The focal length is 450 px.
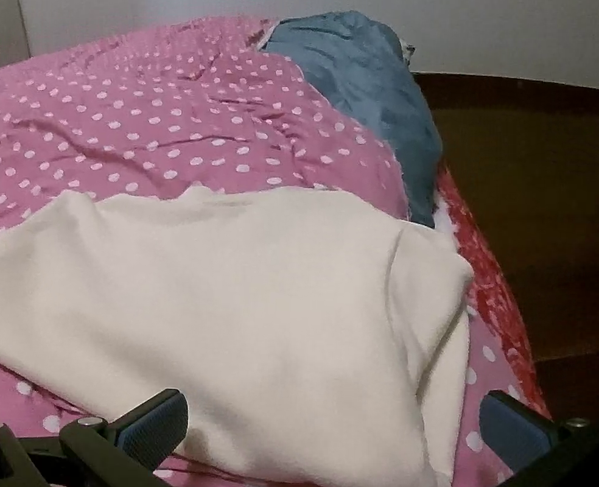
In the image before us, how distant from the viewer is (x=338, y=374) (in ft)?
0.519

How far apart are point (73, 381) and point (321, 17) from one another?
1120mm

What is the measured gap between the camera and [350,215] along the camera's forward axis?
0.230 m

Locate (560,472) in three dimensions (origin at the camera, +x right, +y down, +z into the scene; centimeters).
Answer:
(4.3, 3.8, 5.9)

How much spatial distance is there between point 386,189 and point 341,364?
22.3 cm

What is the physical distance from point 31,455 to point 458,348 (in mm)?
174

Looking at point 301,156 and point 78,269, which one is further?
point 301,156

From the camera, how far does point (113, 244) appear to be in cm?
24.5

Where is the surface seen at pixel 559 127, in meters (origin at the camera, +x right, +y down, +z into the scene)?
(1.240, -0.591, 1.883)

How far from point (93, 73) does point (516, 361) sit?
1.644ft

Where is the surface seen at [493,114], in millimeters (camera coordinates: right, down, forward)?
(920, -643, 1985)

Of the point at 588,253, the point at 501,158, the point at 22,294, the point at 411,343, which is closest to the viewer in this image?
the point at 411,343

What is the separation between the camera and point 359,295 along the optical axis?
7.32 inches

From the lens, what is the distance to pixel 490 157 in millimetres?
1639

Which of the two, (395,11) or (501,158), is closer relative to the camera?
(501,158)

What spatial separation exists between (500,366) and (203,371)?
0.143 m

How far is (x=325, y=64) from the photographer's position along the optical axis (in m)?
0.744

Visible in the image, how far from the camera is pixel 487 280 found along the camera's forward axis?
40.8 centimetres

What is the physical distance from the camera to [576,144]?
5.739 ft

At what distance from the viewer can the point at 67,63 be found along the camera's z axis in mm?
884

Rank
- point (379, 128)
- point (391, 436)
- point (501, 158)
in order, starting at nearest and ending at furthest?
point (391, 436) → point (379, 128) → point (501, 158)

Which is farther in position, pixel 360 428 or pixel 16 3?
pixel 16 3

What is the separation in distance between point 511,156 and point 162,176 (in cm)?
165.2
